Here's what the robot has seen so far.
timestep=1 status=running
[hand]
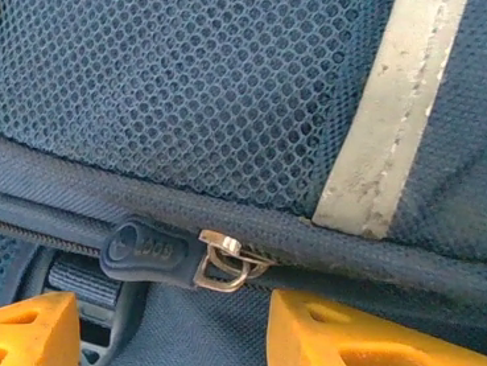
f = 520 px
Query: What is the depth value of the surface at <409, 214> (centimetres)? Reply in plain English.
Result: Depth: 8.0 centimetres.
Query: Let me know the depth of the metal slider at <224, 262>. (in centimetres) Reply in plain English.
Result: The depth is 9.3 centimetres.
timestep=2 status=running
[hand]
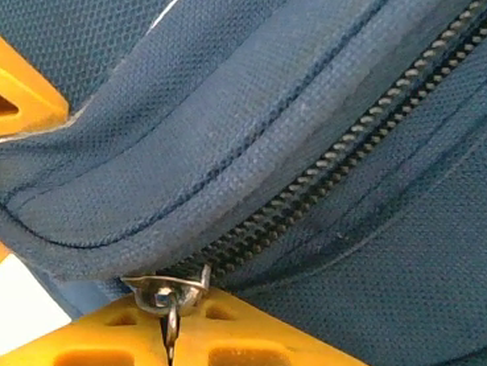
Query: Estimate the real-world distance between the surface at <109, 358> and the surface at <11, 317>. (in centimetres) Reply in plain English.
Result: I get 20.1 centimetres.
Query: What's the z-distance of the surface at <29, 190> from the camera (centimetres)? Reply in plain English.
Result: I'd say 8.8 centimetres.
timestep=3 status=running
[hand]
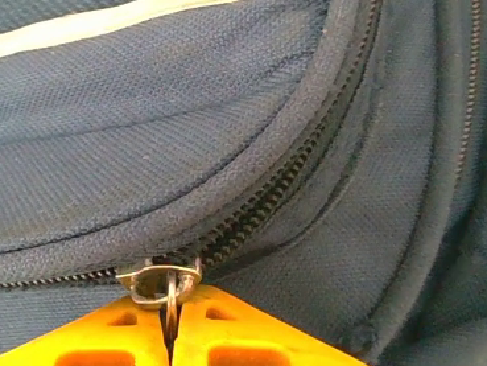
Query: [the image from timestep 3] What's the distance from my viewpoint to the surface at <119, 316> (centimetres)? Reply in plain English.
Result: About 8.1 centimetres.
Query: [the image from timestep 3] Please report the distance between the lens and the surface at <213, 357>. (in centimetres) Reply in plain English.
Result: The surface at <213, 357> sits about 7.3 centimetres away.
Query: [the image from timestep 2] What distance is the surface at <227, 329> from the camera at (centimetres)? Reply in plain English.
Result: It's roughly 7.8 centimetres from the lens.
